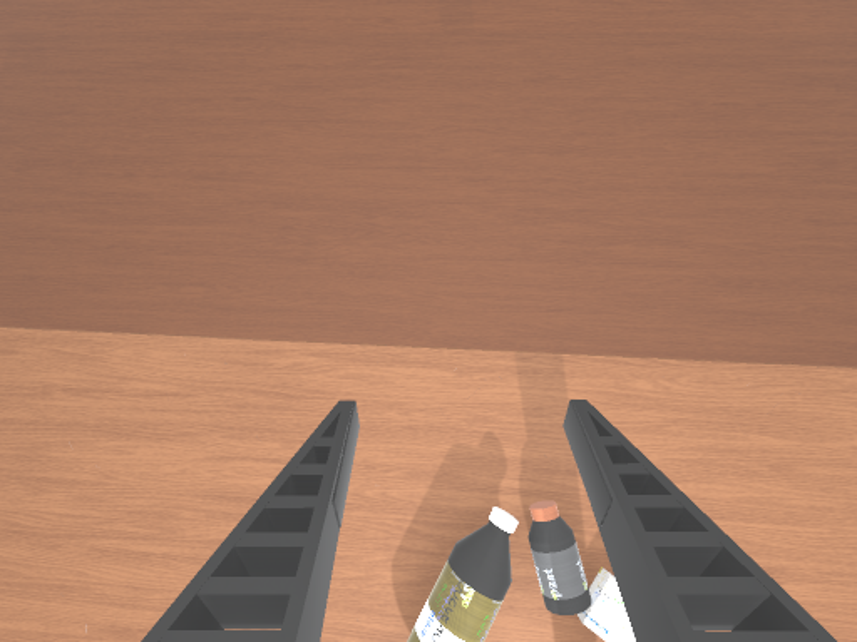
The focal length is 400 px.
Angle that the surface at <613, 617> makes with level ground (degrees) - 0°
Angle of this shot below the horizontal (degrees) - 78°
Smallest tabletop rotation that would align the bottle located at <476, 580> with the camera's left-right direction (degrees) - 61°
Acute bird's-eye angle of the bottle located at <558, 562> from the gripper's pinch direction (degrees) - 78°
